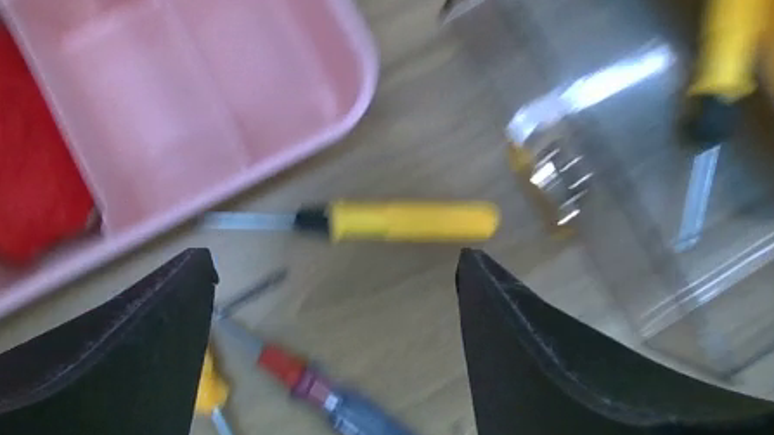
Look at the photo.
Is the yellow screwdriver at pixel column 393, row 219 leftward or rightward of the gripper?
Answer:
right
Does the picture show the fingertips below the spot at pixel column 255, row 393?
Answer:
no
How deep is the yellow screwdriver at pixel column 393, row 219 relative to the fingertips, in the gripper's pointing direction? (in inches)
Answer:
4.6
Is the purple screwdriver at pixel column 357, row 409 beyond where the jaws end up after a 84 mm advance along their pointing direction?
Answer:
no
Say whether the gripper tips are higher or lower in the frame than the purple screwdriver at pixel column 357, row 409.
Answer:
higher
